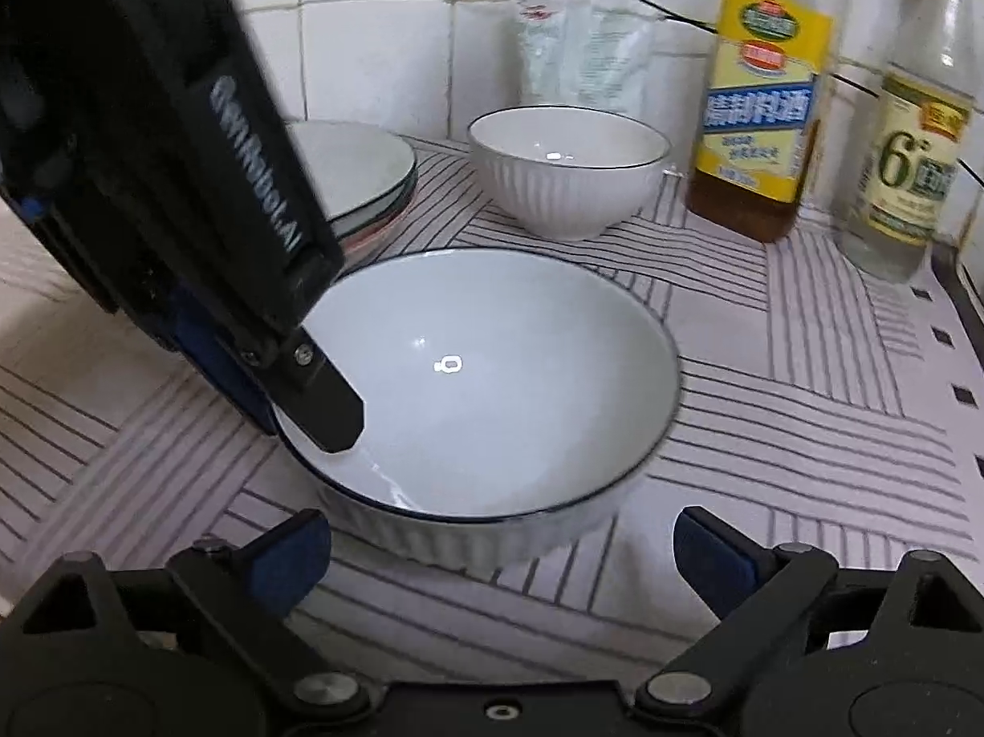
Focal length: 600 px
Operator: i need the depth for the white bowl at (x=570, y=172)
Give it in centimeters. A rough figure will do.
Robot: 29 centimeters.
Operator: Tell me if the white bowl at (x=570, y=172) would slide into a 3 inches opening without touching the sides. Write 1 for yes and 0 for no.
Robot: 0
